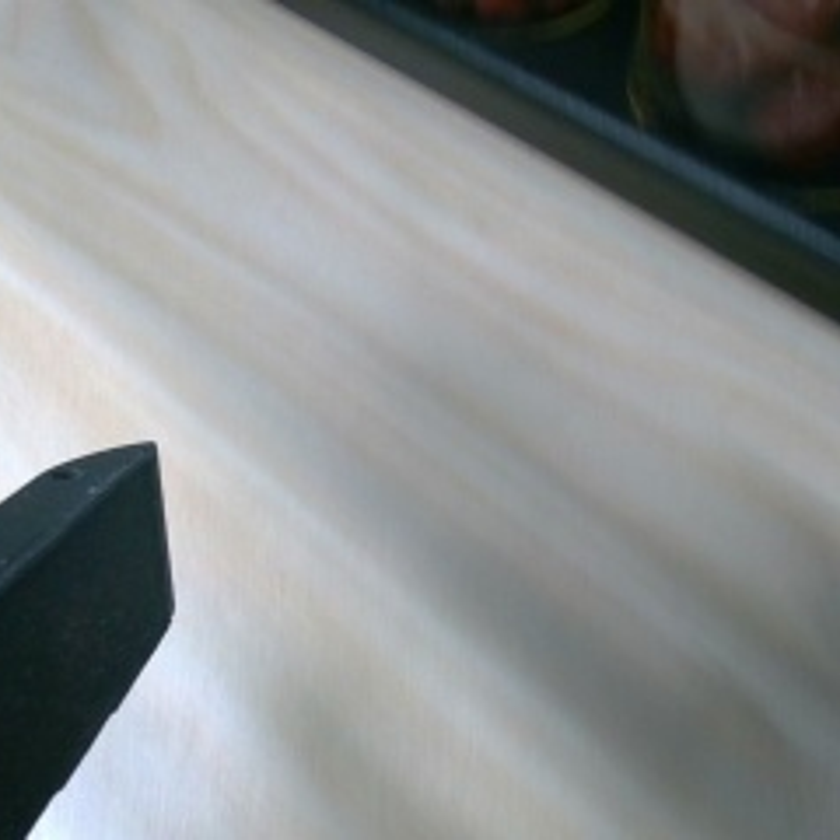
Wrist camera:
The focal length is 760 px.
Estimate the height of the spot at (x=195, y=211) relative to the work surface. 0.000m
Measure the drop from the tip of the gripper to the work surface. 0.022m
